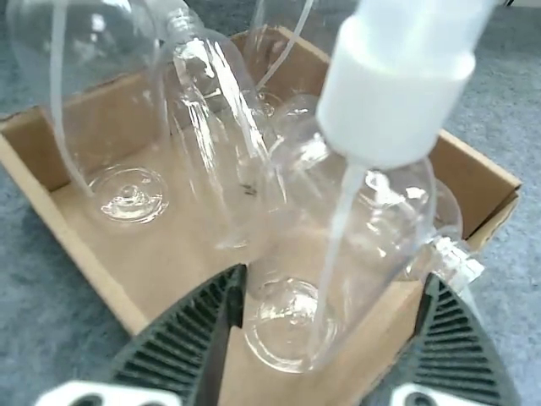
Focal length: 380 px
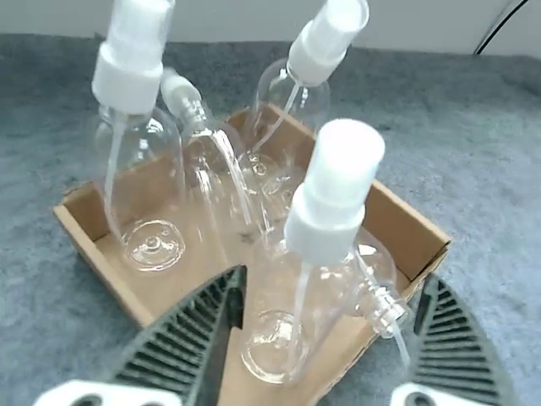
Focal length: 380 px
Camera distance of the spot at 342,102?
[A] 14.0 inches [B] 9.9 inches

A

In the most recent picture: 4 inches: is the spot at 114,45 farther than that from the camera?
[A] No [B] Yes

B

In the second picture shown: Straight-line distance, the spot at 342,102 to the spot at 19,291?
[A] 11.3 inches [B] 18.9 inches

A

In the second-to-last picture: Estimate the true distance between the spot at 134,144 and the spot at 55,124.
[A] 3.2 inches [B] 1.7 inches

B

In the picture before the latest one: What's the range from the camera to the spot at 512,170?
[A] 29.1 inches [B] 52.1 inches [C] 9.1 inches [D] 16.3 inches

C

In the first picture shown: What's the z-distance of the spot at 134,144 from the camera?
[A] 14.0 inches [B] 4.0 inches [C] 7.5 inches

C

